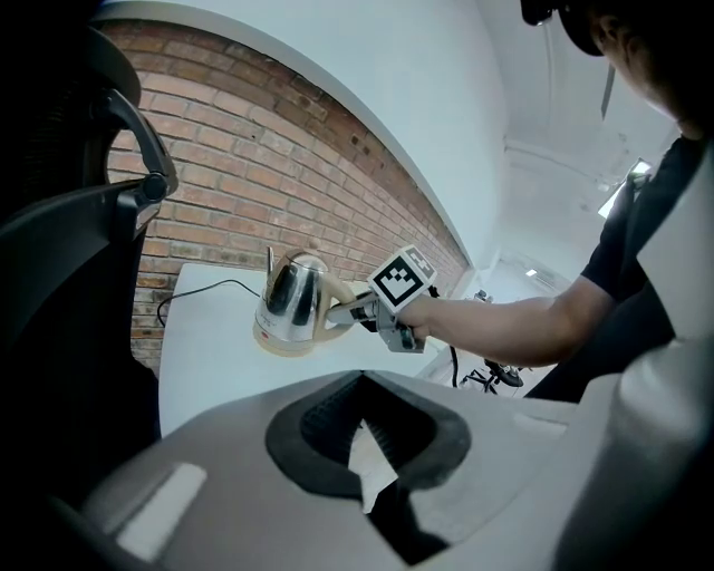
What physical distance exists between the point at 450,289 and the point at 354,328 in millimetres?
2798

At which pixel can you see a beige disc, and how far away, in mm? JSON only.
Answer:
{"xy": [276, 345], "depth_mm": 313}

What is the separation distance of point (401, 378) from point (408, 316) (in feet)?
0.52

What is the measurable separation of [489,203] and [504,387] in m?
2.64

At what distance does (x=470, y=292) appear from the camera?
10.942 feet

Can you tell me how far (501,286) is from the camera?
13.863ft

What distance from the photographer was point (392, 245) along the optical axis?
1.08 m

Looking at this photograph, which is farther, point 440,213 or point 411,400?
point 440,213

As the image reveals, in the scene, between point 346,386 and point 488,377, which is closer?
point 346,386

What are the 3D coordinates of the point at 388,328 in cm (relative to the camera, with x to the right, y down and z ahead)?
(4.2, 6.5, 24.6)

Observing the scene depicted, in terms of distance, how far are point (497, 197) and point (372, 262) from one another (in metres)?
2.40

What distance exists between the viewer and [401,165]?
2.566 ft

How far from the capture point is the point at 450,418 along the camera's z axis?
0.05m

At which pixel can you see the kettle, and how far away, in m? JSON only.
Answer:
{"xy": [291, 296], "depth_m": 0.298}

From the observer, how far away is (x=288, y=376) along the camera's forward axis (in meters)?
0.29

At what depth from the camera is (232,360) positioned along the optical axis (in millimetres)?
252

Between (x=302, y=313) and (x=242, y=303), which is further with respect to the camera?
(x=242, y=303)

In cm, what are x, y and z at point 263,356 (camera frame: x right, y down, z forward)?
(-19.6, 14.5, 29.9)

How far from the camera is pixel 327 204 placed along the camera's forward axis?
65.8cm
